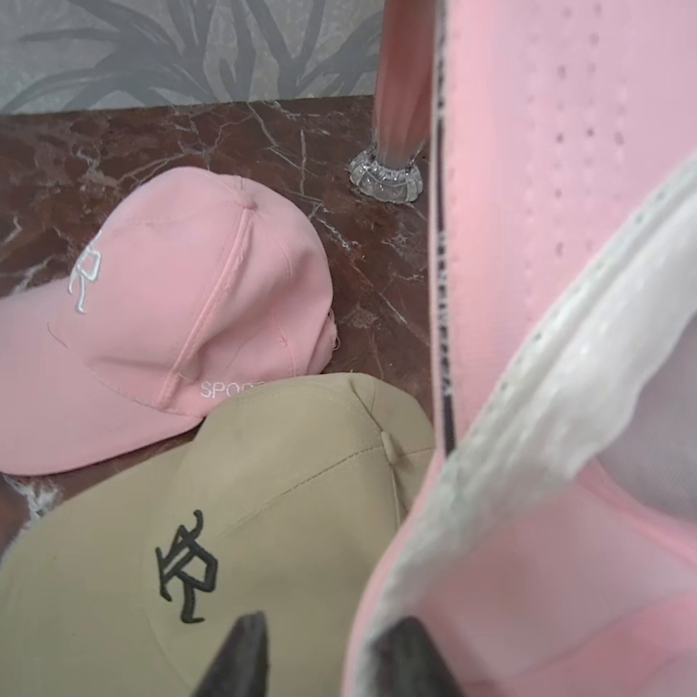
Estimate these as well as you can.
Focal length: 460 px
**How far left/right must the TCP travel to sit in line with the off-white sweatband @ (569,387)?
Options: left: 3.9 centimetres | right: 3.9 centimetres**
right: 3.9 centimetres

